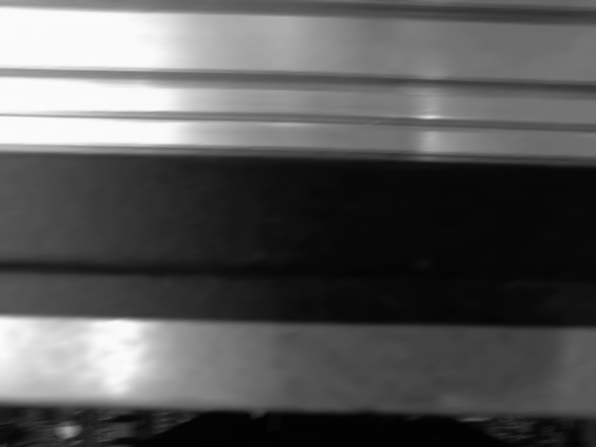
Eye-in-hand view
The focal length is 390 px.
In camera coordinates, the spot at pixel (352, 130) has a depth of 8.1 in.
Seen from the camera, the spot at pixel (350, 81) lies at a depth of 8.0 in.
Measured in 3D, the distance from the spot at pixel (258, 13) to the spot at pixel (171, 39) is 1.9 in.
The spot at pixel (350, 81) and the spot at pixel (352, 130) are 1.0 in apart.
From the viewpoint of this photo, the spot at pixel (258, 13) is 7.9 in away.
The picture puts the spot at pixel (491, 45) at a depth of 8.0 in.
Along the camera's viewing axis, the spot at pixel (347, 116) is 8.1 in out.
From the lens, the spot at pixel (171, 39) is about 7.9 in away.
